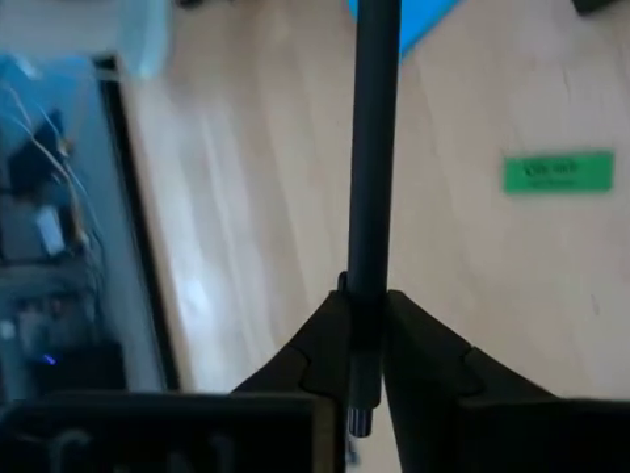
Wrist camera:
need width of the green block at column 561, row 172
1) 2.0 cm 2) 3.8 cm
1

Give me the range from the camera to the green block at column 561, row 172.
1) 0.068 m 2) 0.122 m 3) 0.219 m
3

